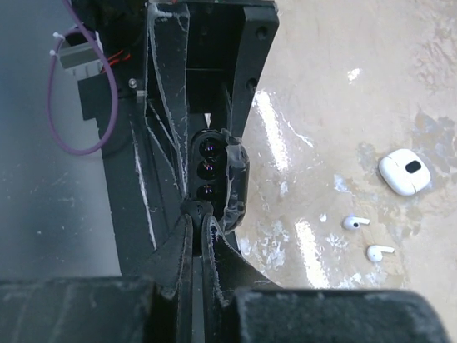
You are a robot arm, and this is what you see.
Question: How wide does the white charging case measure? No need to be exact.
Answer: approx. 5cm

Question: Depth estimate for the white earbud at x=375, y=251, please. No need to be exact.
Answer: approx. 37cm

Question: If I'm looking through this camera, how far away is the white charging case? No need to be exact.
Answer: approx. 38cm

